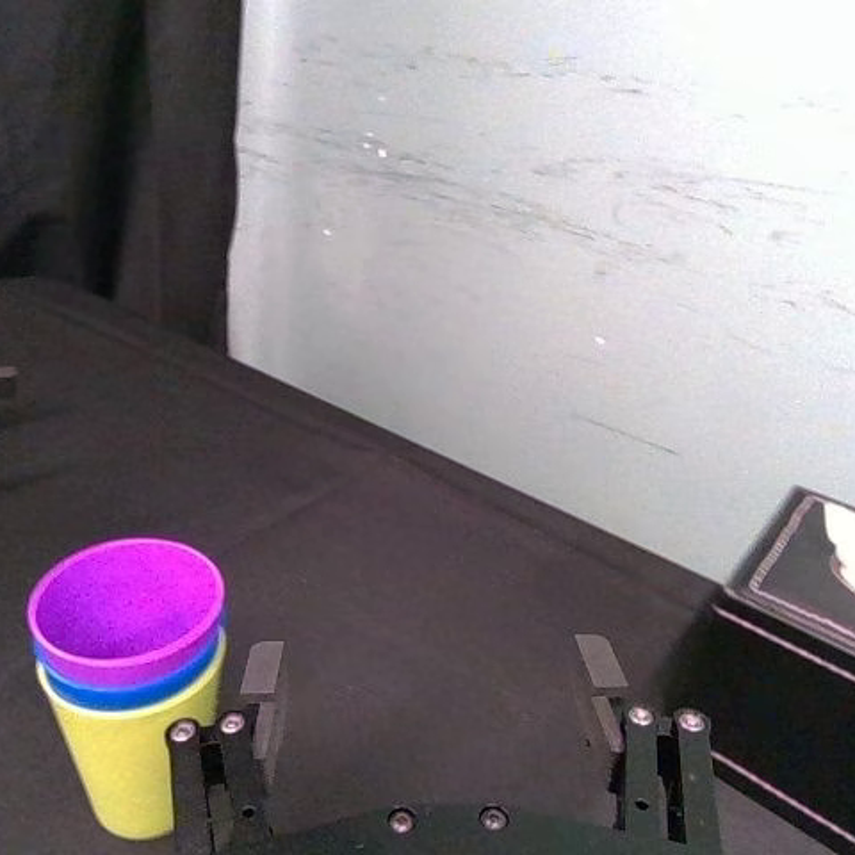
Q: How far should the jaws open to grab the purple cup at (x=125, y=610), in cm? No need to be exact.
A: roughly 6 centimeters
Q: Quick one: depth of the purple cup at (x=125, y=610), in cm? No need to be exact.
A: It's roughly 27 centimeters from the lens.
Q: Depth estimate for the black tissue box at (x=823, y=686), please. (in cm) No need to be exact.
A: About 27 centimeters from the camera.
